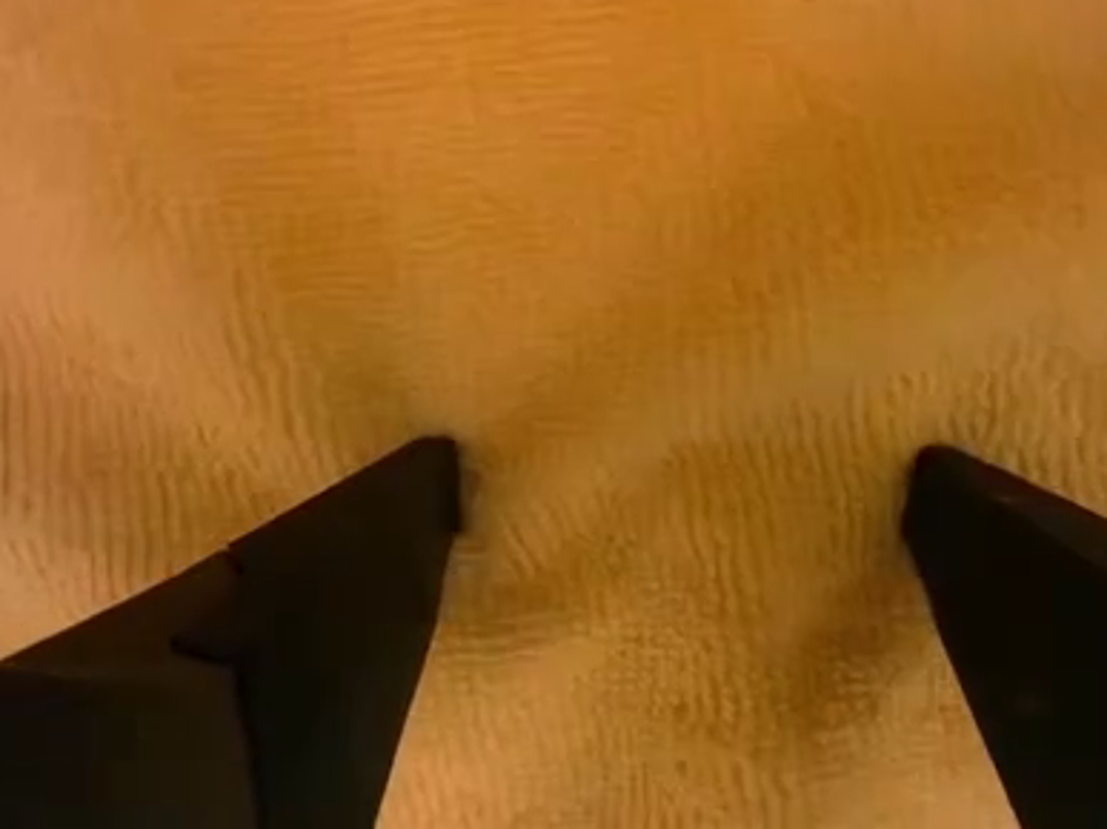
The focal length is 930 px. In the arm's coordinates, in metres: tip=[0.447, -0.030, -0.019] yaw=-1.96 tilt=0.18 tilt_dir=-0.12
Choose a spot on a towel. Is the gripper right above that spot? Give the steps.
Towel: at (705, 147)
Going straight down, the gripper lands at: (688, 485)
Offset right in the picture: about 0.000 m
Offset up in the picture: about 0.039 m
Picture right, in the arm's axes = (cos(yaw), sin(yaw)) = (cos(-1.96), sin(-1.96)) = (-0.379, -0.925)
Picture up, in the arm's axes = (-sin(yaw), cos(yaw)) = (0.925, -0.379)
Move = offset right * picture right + offset up * picture up = 0.000 * (-0.379, -0.925) + 0.039 * (0.925, -0.379) = (0.036, -0.015) m
New position = tip + move = (0.447, -0.030) + (0.036, -0.015) = (0.483, -0.045) m
Distance to move = sqrt(0.036^2 + (-0.015)^2) = 0.039 m
Lined up (within 0.02 m)? 0.039 >= 0.02, so no
